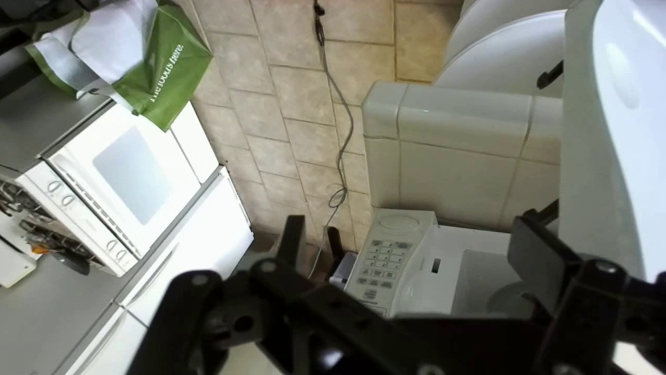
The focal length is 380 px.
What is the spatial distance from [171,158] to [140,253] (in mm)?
533

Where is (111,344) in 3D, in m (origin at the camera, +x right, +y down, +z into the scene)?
(-1.115, 0.771, 1.897)

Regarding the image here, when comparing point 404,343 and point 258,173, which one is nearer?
point 404,343

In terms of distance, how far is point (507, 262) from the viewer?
21.43 inches

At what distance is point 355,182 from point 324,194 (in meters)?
0.276

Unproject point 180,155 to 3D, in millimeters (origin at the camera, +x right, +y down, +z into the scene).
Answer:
(-886, -189, 2171)

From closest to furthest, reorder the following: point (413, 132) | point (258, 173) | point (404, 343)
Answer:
point (404, 343)
point (413, 132)
point (258, 173)

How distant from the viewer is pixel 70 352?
177.4cm

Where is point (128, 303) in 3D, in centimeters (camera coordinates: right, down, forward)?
(-105.1, 58.1, 193.6)

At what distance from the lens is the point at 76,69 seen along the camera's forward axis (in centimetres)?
167.4

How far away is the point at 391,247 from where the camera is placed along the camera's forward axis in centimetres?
55.2

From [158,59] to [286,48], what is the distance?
563 mm

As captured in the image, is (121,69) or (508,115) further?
(121,69)

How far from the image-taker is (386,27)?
56.44 inches

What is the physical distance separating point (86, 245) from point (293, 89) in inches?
46.69

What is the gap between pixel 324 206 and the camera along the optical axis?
7.957 ft

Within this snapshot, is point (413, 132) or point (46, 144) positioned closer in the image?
point (413, 132)

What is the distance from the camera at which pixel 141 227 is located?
6.484 feet

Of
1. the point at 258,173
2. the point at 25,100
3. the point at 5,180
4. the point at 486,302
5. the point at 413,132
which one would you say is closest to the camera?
the point at 413,132

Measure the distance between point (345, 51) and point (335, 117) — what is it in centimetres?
35.8

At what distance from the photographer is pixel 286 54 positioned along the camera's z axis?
1716 millimetres

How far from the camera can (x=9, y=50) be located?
64.32 inches

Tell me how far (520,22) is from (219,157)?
2148 millimetres
